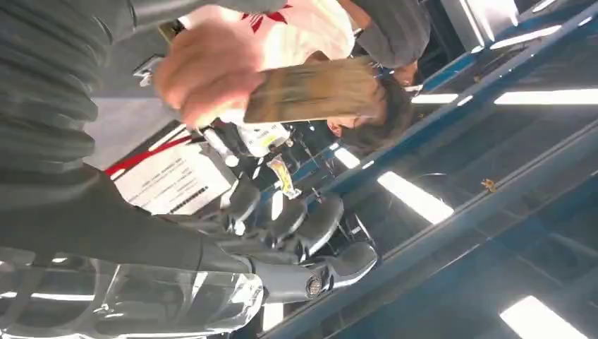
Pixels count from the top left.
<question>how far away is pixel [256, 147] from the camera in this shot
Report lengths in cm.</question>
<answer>around 211.4 cm</answer>
